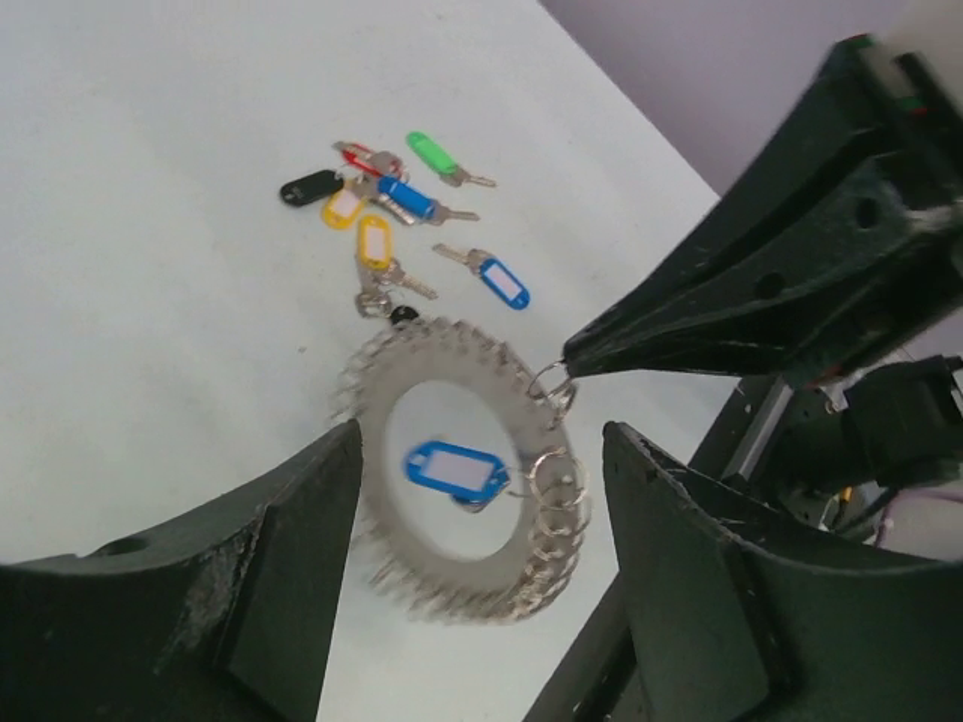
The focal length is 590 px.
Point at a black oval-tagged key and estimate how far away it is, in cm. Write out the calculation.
Pixel: (322, 184)
Endpoints: (281, 199), (342, 177)
Apparent size = sqrt((342 - 281)^2 + (199 - 177)^2) = 65 px
Physical size ≈ 4.8 cm
Distance = focal length * physical size / apparent size = 590 * 4.8 / 65 = 43.6 cm
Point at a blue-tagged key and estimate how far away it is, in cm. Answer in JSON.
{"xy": [483, 263], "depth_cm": 46.1}
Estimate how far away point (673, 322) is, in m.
0.196
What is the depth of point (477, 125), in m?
0.540
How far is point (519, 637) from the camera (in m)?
0.349
